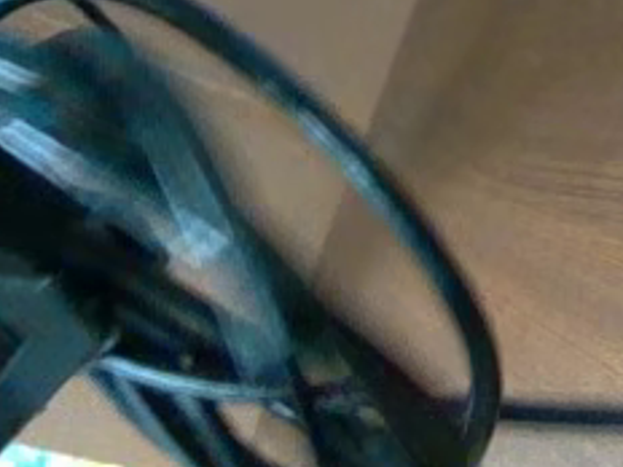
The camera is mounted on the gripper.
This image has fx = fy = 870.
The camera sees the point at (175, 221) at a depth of 13.9 cm.
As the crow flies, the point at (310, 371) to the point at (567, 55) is 43.5 cm.
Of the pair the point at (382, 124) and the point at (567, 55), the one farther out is the point at (382, 124).
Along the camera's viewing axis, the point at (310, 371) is 14.2 cm out.
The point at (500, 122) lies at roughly 59.4 cm from the camera.
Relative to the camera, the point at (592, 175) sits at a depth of 44.4 cm.
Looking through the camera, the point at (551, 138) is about 50.7 cm away.
